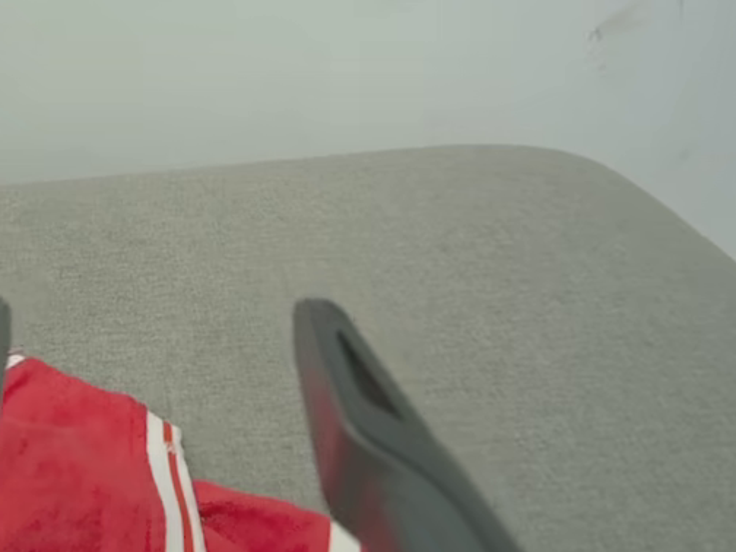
> camera to the point at 526,63 distance pls
71.8 cm
> At what distance from the camera does the point at 485,535 appear?
7.9 cm
> Where along the depth axis is the point at 428,259, counting from the camera?
41.9 cm
> Distance between the point at 41,130 and the point at 28,456 please
46.5 cm
> What's the range from the camera to the point at 384,155?
55.0 cm
